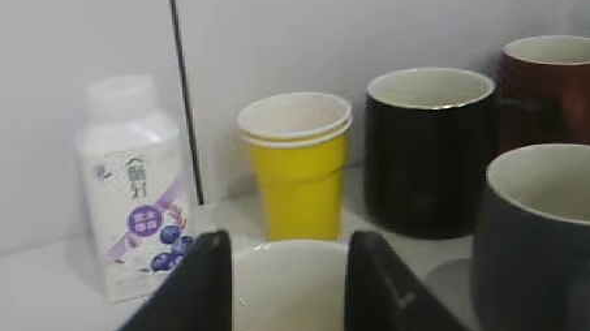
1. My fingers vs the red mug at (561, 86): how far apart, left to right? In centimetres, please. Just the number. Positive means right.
+19.9
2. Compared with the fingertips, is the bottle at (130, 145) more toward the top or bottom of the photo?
top
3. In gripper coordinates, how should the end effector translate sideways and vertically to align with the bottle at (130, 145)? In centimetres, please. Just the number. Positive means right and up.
(-8.1, -7.4)
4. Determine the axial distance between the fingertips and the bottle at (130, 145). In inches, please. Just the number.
8.7
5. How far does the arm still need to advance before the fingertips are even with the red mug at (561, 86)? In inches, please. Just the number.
12.8
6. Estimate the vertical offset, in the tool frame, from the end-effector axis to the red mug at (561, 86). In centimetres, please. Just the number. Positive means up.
-7.6
